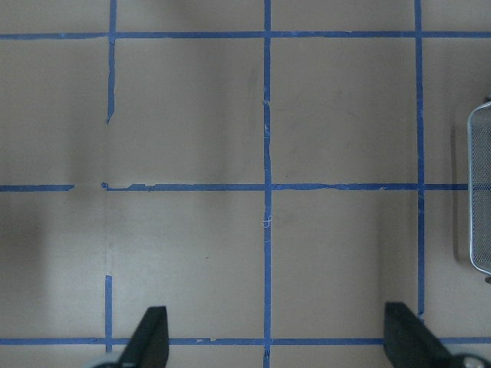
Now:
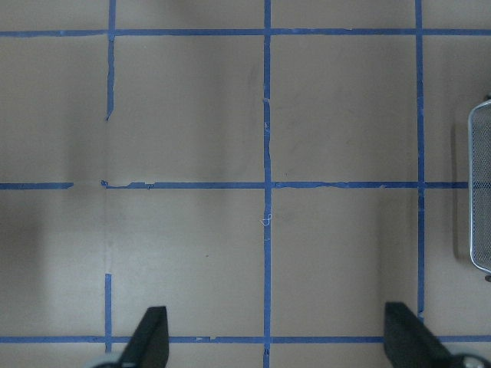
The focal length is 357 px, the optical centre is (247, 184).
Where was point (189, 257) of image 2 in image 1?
[189, 258]
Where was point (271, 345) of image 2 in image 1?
[272, 347]
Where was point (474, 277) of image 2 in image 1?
[474, 278]
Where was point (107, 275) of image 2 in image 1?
[107, 277]
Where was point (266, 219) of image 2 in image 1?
[266, 221]
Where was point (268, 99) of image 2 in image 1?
[268, 101]
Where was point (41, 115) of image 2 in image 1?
[42, 117]
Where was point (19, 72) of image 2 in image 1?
[20, 75]
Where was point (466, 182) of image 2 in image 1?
[465, 184]
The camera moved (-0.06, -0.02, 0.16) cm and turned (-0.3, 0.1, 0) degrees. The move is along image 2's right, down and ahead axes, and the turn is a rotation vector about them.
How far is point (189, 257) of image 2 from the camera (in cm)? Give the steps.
In image 1: (189, 258)
Lens distortion: small
Corrected for the turn = (189, 258) rotated by (0.3, -0.1, 0) degrees = (188, 256)
Parallax in x = 188 − 189 = -1 px, too small to triangulate
Depth ≈ 55.1 cm
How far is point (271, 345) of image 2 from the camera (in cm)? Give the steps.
In image 1: (272, 347)
Lens distortion: small
Corrected for the turn = (272, 347) rotated by (0.3, -0.1, 0) degrees = (271, 345)
Parallax in x = 271 − 271 = 0 px, too small to triangulate
Depth ≈ 55.0 cm
